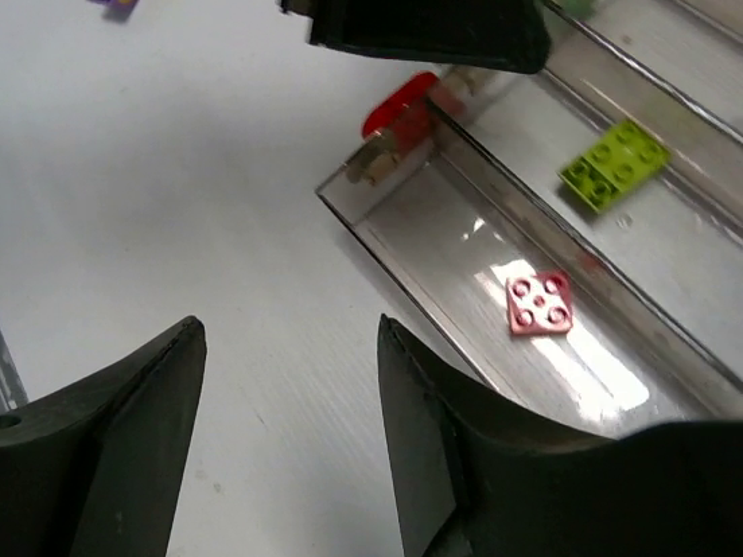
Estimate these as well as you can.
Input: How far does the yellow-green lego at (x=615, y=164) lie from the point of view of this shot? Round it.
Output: 11 inches
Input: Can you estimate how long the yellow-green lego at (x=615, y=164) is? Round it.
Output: 2 inches
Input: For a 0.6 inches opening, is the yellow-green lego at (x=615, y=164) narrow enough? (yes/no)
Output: No
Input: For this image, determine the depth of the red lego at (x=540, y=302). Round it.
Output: 11 inches
